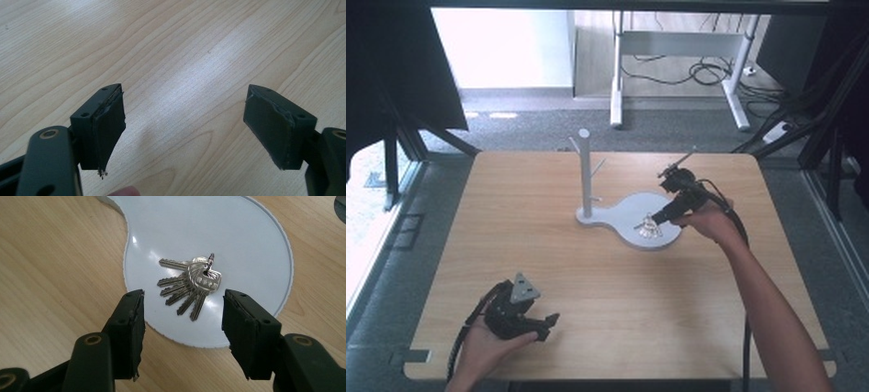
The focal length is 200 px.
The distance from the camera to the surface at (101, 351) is 62 mm.
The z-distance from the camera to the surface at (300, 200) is 223 mm.
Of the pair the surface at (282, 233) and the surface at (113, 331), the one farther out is the surface at (282, 233).
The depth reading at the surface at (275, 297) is 196 mm.
